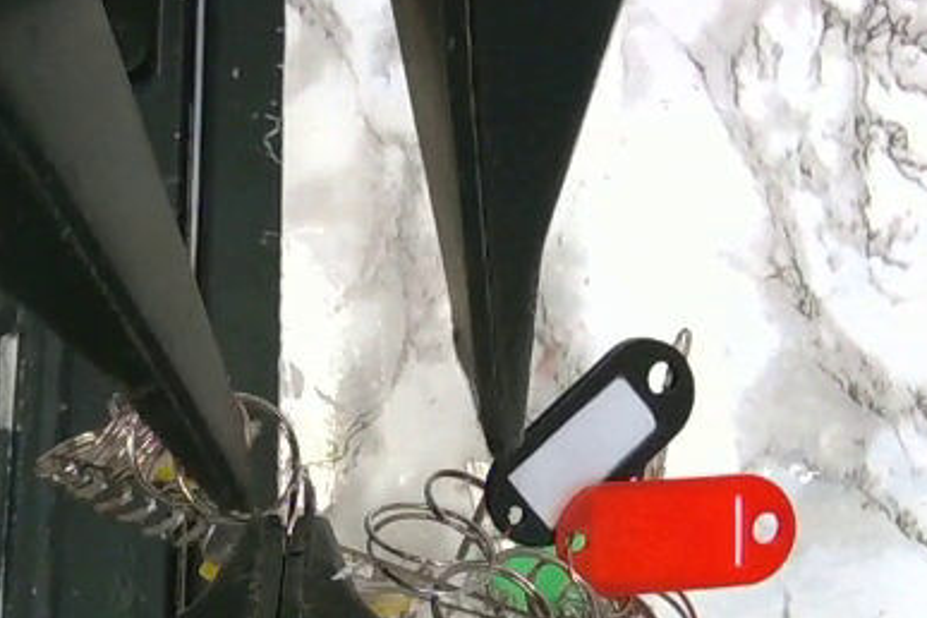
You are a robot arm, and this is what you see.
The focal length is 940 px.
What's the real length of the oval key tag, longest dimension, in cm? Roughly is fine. 5
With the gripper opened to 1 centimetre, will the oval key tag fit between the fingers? no
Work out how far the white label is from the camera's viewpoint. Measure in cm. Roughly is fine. 18
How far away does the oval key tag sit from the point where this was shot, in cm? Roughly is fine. 18
